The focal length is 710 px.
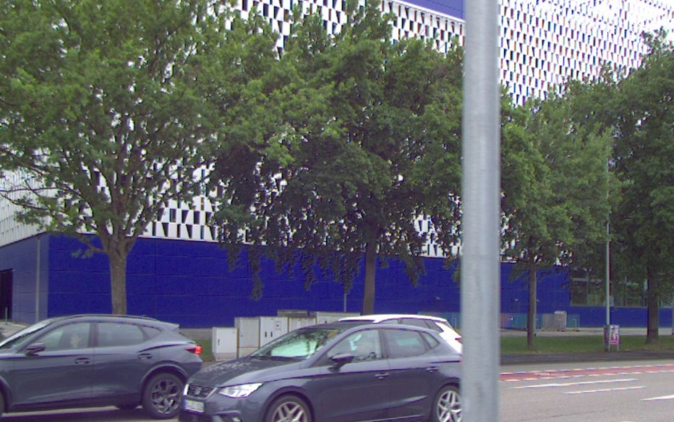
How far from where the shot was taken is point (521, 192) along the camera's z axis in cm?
2818

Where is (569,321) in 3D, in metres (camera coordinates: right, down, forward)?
(17.09, 7.93, 53.86)

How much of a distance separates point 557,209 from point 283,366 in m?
25.4

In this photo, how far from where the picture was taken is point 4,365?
29.5ft

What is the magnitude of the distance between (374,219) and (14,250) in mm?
23213

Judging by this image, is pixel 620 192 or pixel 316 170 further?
pixel 620 192

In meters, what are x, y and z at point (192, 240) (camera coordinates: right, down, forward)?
(-8.03, 1.56, 39.06)

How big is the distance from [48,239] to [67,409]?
85.3ft

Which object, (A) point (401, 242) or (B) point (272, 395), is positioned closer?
(B) point (272, 395)

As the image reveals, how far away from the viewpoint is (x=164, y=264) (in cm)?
3799

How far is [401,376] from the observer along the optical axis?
29.2 feet

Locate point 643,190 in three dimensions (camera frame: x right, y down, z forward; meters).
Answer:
(15.45, -0.90, 38.02)

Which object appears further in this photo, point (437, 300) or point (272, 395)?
point (437, 300)

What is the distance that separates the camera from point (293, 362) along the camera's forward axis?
26.7 feet

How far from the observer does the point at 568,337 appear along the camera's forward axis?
3921 cm

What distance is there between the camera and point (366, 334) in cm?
938

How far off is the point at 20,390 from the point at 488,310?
7.93 m

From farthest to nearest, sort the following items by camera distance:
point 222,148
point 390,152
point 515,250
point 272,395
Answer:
point 515,250
point 390,152
point 222,148
point 272,395

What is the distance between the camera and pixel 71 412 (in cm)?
996

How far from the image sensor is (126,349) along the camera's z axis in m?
10.1

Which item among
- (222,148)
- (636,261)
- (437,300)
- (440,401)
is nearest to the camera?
(440,401)

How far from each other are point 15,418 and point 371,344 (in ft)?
16.7

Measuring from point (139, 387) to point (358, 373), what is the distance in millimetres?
3639
